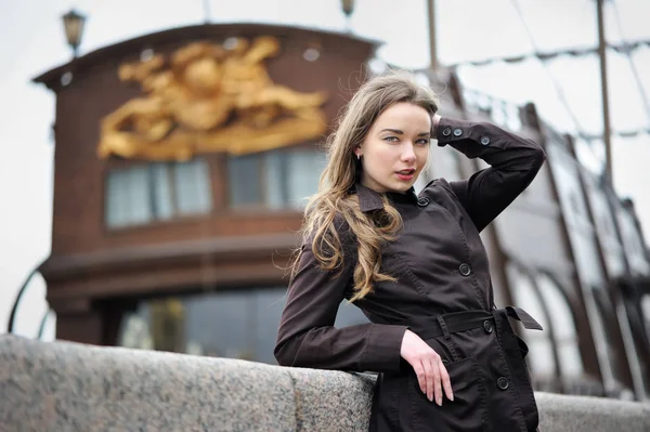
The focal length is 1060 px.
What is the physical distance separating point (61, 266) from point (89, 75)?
3819mm

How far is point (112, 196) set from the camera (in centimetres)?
1972

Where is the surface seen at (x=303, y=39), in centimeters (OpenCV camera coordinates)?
(-39, -324, 1934)

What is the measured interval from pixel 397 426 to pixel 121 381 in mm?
766

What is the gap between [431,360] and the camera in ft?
7.21

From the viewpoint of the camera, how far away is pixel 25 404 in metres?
1.50

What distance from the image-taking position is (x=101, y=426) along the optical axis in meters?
1.64

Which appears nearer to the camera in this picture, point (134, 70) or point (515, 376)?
point (515, 376)

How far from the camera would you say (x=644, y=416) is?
441 cm

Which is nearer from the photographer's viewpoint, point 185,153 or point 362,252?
point 362,252

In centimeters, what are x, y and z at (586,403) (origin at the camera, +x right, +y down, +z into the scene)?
(95, 68, 385)

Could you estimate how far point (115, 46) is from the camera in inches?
807

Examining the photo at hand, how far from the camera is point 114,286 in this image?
63.3 feet

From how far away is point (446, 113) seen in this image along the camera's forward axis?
12875 millimetres

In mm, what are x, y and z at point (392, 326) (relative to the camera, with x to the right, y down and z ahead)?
(147, 239, 2287)

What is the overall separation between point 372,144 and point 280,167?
16.5 meters

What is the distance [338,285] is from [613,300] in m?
14.9

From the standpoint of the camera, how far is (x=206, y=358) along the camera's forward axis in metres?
1.97

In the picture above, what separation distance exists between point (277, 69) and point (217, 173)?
2192mm

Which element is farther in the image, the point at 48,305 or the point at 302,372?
the point at 48,305

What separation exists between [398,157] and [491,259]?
32.4 feet
